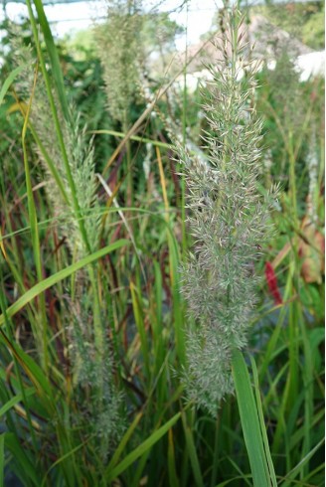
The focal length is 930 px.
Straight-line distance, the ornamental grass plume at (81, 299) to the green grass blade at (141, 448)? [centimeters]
11cm
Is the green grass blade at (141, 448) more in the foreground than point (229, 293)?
no
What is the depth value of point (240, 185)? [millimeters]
445mm
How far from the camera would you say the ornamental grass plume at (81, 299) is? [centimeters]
63cm
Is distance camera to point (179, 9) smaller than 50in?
yes
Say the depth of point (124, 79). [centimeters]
69cm
